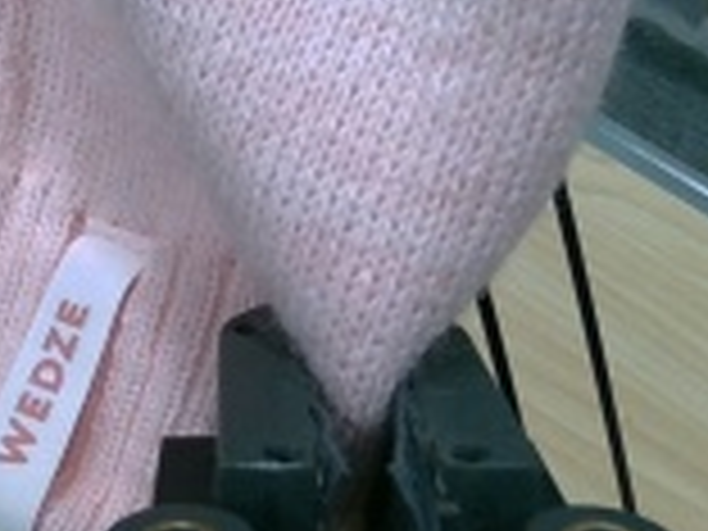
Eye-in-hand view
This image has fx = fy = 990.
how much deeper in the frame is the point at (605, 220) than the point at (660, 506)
79 mm
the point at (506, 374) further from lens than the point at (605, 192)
no
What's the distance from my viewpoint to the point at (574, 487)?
331 mm
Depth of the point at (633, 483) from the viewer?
333 mm
